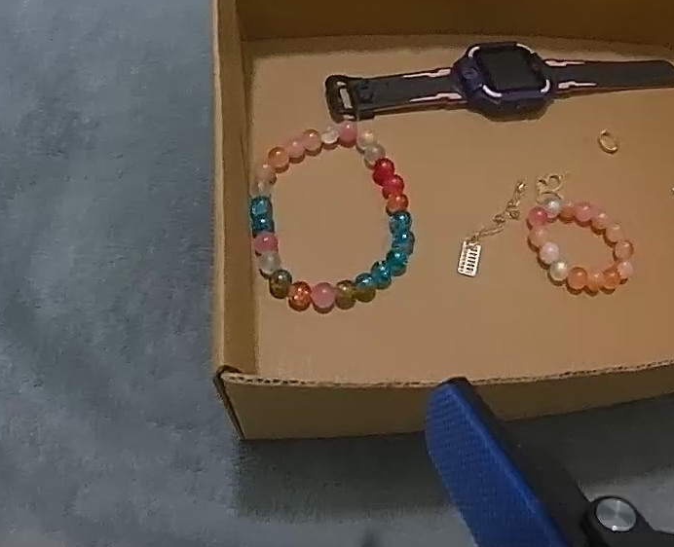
Point (165, 105): how much farther than point (35, 274) in mm?
approximately 46 millimeters
How far does point (568, 225) lie from the point of view of this shot in mm?
approximately 279 millimeters
From this vantage point, how far off is point (436, 105) in mm?
approximately 300 millimeters
What distance separates point (184, 123) from the camera in mm?
approximately 285 millimeters
Compute the depth of point (361, 483) in camera coordinates. [mm]
approximately 230 millimeters
